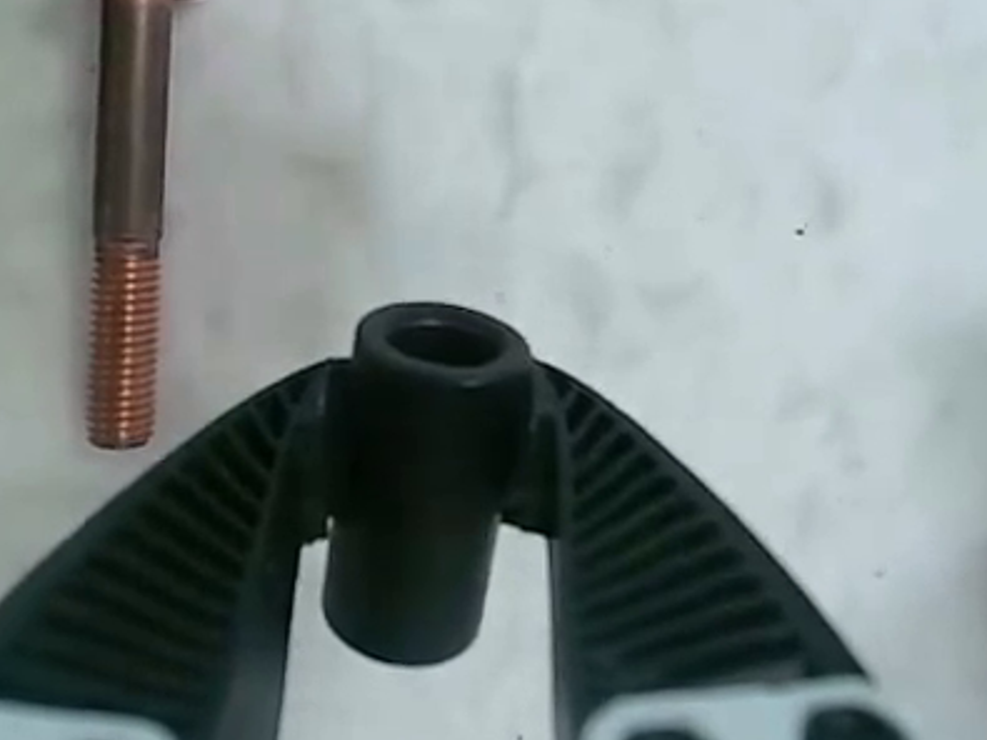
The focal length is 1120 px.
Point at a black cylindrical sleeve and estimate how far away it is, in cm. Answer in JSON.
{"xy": [423, 556], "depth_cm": 12.1}
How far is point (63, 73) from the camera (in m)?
0.164
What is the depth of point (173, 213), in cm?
16.3
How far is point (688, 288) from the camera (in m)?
0.163
